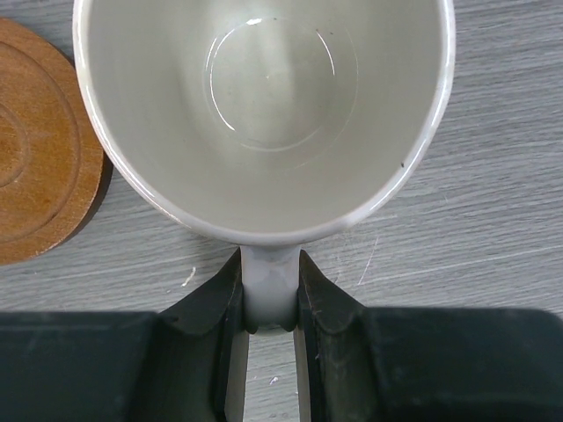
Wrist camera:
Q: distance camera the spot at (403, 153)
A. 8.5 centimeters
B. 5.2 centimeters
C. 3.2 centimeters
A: A. 8.5 centimeters
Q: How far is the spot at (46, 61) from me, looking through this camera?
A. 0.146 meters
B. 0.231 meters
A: A. 0.146 meters
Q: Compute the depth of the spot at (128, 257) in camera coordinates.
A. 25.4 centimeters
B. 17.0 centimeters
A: B. 17.0 centimeters
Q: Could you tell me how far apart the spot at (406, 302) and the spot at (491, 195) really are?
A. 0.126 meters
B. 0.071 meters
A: B. 0.071 meters
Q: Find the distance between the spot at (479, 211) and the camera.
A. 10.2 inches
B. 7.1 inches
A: B. 7.1 inches
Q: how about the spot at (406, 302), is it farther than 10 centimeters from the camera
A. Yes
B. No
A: A. Yes
